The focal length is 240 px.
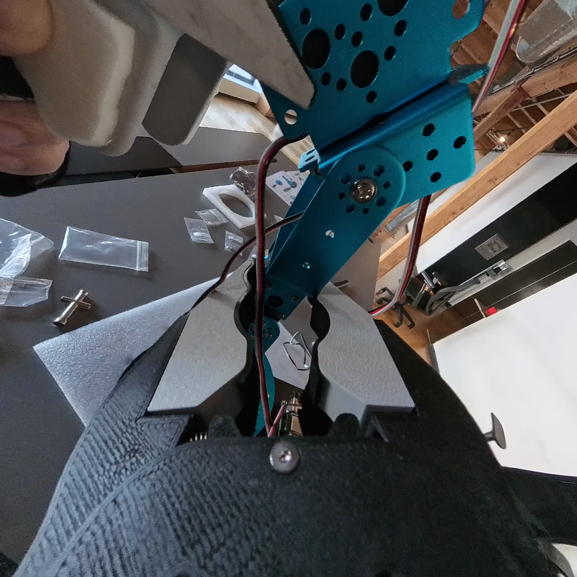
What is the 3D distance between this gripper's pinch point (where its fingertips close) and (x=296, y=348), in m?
0.294

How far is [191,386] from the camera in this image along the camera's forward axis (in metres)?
0.069

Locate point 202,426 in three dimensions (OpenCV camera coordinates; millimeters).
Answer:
(-23, 37, 64)

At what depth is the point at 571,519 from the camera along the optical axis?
1.195 metres

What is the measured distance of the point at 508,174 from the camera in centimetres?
225.7

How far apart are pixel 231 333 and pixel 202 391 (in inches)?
0.91

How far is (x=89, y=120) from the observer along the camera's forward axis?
73mm

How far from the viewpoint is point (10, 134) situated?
93 millimetres

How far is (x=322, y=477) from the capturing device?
0.155 feet

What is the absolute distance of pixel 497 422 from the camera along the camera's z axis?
157.7 cm

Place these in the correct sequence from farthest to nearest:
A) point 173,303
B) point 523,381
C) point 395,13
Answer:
point 523,381
point 173,303
point 395,13

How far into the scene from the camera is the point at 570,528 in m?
1.223

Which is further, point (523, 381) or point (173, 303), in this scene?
point (523, 381)

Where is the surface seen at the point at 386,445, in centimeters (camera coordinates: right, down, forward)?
(2.1, 3.4, 5.2)

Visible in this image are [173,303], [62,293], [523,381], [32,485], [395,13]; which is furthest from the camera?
[523,381]

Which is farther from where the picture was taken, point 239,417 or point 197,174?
point 197,174

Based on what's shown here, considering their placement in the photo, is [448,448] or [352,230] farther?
[352,230]

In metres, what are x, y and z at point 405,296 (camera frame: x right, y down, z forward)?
(1.586, 0.104, 3.289)

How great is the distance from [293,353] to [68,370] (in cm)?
28.3

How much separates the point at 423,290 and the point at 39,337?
3210 millimetres

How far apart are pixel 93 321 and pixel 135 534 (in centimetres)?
29.8

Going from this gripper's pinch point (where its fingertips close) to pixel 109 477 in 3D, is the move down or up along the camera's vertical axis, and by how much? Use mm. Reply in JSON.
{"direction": "down", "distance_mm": 53}

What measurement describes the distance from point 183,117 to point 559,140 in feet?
22.029

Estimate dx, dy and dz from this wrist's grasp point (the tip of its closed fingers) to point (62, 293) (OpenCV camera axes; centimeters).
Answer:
(-24.9, 1.8, 11.5)

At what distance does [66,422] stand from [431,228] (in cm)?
314.8

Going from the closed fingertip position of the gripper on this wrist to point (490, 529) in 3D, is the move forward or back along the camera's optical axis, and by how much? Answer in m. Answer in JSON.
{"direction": "back", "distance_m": 0.111}

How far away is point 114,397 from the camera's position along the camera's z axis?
6.6 centimetres
